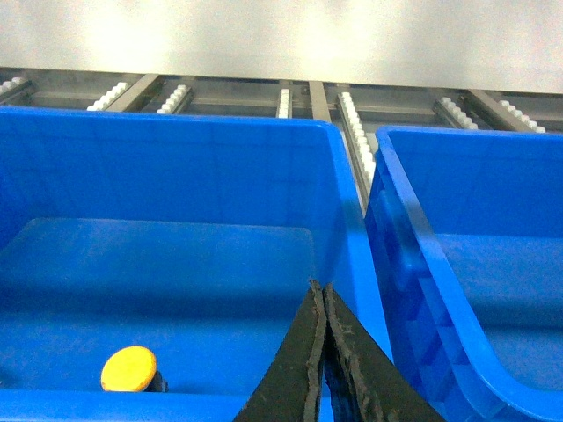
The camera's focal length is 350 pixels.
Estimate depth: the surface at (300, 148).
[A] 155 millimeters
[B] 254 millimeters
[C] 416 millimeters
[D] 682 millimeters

[C]

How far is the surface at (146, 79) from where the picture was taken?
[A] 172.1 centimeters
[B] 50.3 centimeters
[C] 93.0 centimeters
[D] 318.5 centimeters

[C]

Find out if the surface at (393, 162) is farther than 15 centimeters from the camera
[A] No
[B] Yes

[B]

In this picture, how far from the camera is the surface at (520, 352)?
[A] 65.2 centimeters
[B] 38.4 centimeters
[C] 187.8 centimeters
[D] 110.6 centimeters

[B]

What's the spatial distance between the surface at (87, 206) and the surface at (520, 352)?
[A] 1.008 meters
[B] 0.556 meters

[B]

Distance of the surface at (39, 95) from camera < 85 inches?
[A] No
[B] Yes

[B]

